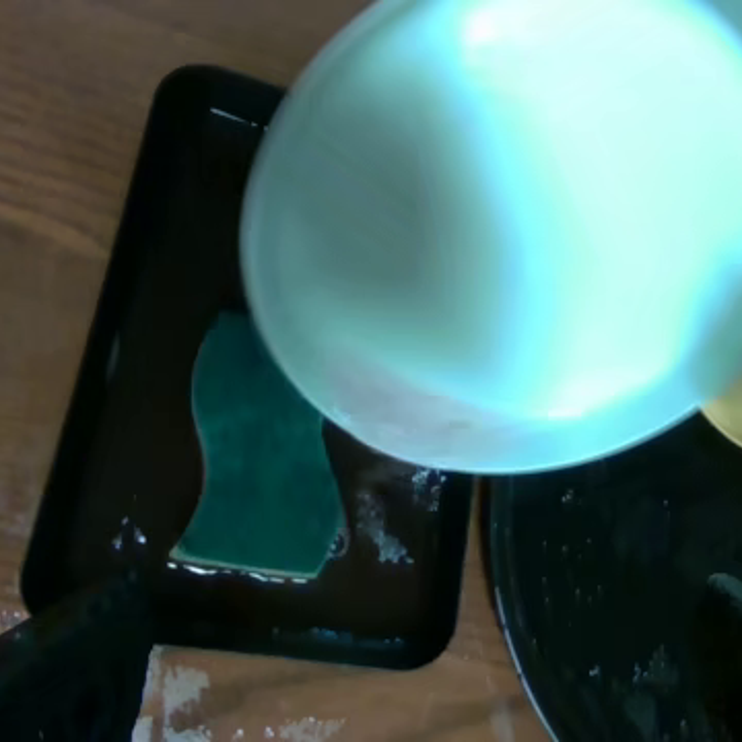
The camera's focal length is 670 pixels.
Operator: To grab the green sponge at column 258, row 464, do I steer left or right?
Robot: left
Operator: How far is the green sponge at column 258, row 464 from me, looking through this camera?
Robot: 0.324 m
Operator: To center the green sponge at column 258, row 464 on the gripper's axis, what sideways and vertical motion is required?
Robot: 0.080 m left, 0.110 m down
